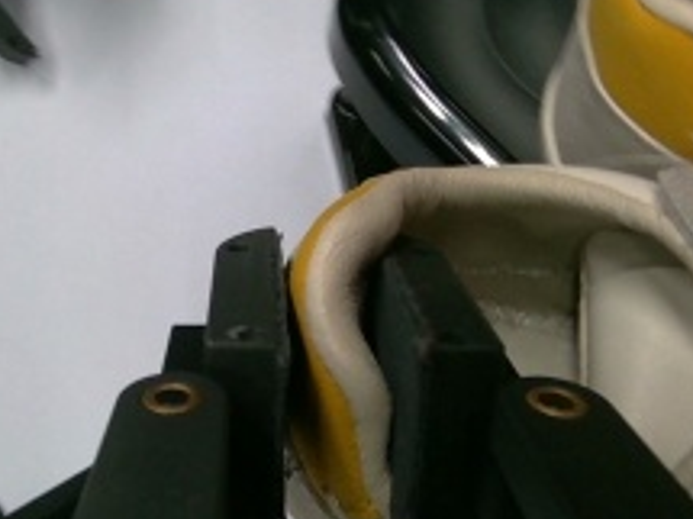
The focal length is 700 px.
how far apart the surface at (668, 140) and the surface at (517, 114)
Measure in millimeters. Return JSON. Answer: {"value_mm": 96}
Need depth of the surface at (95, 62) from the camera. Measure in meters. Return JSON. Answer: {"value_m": 0.303}
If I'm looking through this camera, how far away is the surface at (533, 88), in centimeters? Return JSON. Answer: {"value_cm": 20.0}
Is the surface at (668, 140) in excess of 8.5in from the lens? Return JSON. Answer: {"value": false}
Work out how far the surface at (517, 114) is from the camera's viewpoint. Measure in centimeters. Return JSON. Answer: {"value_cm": 19.4}
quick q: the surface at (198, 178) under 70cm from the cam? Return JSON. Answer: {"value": true}
